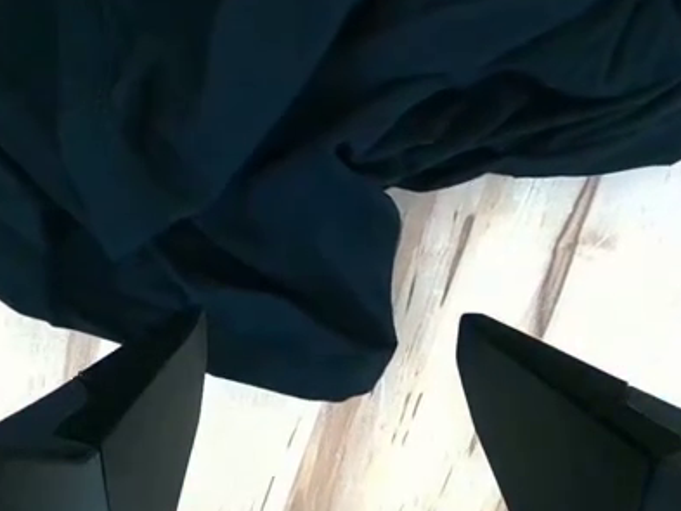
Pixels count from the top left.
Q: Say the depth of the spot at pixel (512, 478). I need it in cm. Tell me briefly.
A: About 9.0 cm from the camera.
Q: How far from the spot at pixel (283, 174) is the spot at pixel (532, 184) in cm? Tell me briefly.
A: 9.6 cm or so.
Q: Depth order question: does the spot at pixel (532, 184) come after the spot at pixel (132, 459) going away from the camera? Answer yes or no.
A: Yes.
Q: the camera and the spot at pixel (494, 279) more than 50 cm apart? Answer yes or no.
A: No.
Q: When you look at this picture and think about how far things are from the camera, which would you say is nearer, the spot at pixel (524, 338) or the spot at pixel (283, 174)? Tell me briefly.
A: That would be the spot at pixel (524, 338).
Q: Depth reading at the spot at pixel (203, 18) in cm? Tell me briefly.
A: 12.4 cm, roughly.
